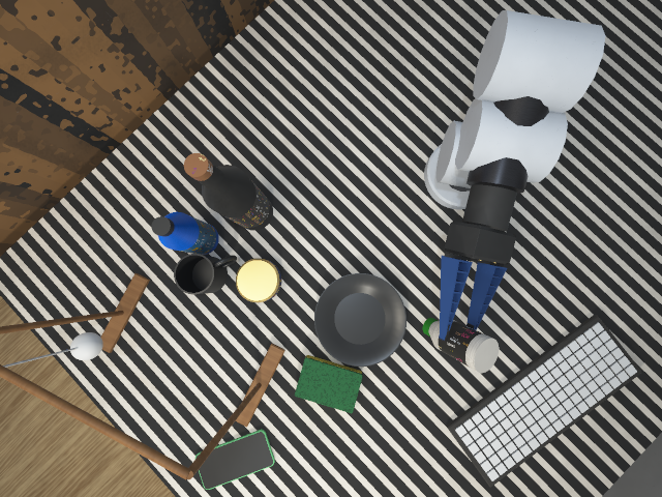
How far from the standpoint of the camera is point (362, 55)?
763 mm

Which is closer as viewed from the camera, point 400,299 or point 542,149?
point 542,149

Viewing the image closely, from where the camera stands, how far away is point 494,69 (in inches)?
17.39

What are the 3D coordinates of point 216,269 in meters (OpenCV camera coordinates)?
(-0.210, 0.039, 0.668)

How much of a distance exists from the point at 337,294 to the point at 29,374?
1.71 metres

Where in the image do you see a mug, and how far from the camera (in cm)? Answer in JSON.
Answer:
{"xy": [201, 273], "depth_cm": 72.7}

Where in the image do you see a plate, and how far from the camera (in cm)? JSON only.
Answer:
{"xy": [360, 320], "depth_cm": 71.0}

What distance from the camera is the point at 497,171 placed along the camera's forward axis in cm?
50.4

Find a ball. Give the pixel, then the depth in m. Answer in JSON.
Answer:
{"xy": [87, 346], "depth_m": 0.513}

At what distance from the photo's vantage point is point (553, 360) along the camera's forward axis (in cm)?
68.4

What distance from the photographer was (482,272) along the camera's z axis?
0.57 m

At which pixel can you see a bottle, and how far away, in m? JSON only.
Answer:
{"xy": [185, 233], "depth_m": 0.601}

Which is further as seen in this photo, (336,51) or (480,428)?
(336,51)

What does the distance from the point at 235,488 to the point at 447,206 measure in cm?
68.1

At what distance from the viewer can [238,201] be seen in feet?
1.77

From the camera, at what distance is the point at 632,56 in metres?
0.75

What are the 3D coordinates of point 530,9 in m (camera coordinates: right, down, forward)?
(0.418, -0.501, 0.762)

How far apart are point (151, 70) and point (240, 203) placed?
0.41 metres

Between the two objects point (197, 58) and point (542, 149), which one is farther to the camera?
point (197, 58)

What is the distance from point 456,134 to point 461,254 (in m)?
0.20

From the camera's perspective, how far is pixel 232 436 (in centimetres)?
70.1
